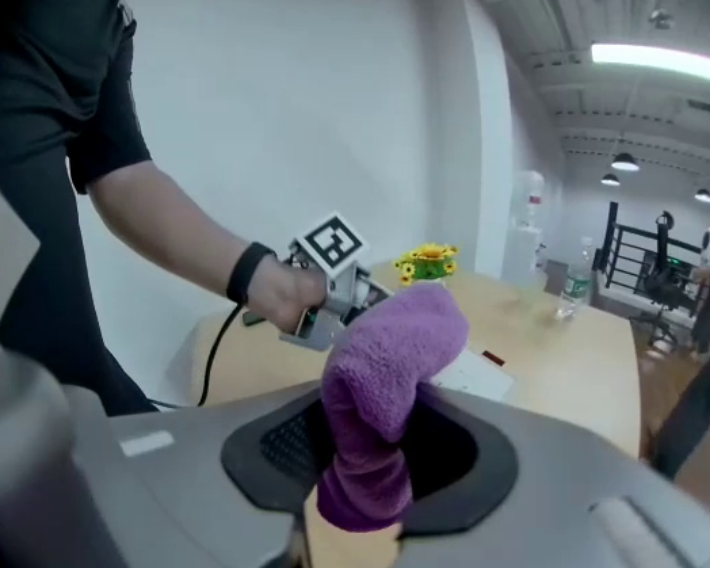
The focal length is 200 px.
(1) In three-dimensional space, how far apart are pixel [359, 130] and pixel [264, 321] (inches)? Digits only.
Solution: 33.3
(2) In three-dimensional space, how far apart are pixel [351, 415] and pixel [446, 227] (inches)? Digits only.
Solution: 50.5
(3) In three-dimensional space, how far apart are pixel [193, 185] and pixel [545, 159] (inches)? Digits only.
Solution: 182.3
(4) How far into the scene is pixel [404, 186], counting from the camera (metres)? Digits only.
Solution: 0.977
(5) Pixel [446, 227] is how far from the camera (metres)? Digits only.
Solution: 1.159
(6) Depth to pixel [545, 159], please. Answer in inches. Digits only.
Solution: 93.4
